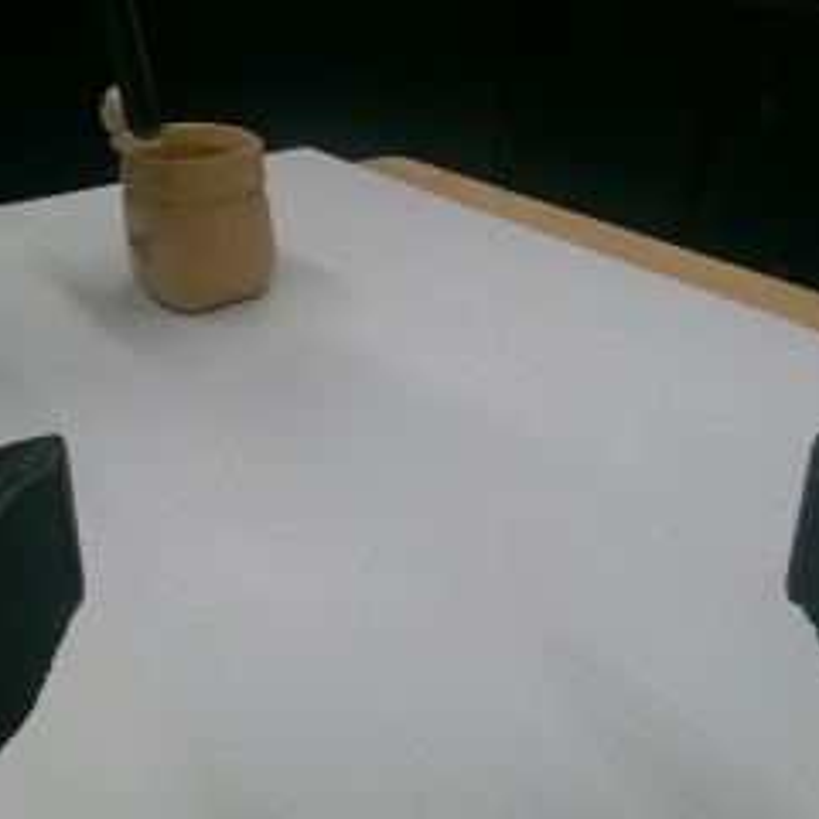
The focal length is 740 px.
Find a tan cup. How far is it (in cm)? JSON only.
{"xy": [196, 206], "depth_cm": 35.2}
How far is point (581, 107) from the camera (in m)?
1.473
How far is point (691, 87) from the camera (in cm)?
140.0
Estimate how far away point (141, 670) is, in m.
0.199
